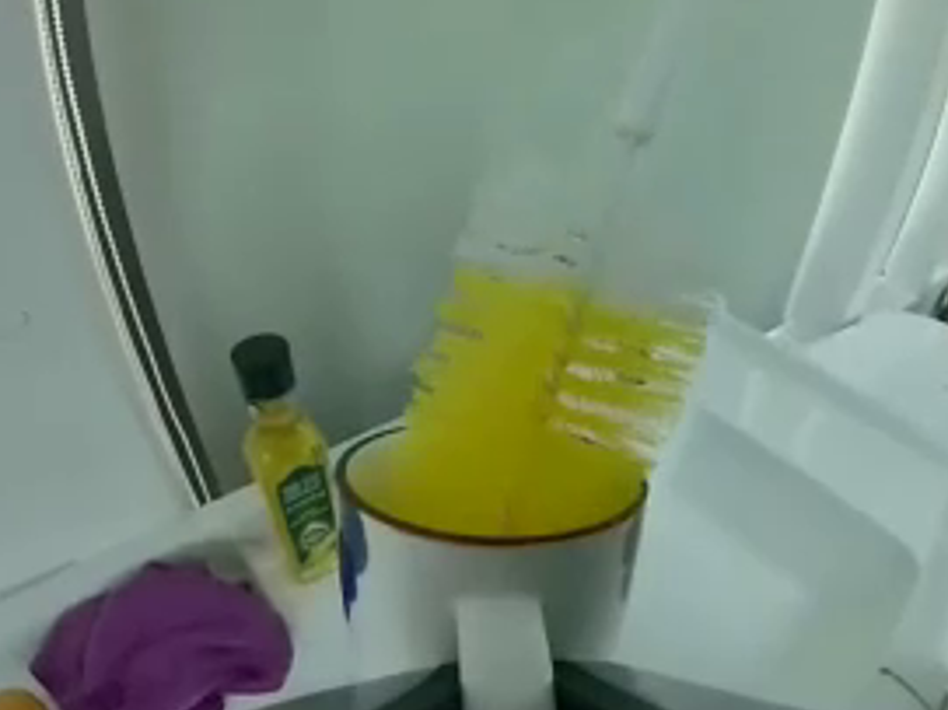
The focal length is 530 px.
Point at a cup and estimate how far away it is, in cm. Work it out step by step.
Position in the image: (407, 575)
Opposite edges: (340, 554), (637, 541)
Size in the image = √((637 - 340)² + (554 - 541)²) = 297 px
Physical size ≈ 6.7 cm
Depth = focal length × physical size / size in the image = 530 × 6.7 / 297 = 12.0 cm
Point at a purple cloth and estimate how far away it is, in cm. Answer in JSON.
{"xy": [145, 662], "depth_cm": 32.0}
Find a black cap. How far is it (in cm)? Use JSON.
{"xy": [260, 358], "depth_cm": 28.1}
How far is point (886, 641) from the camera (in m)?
0.412
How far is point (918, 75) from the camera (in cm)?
99.6
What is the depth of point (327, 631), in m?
0.386
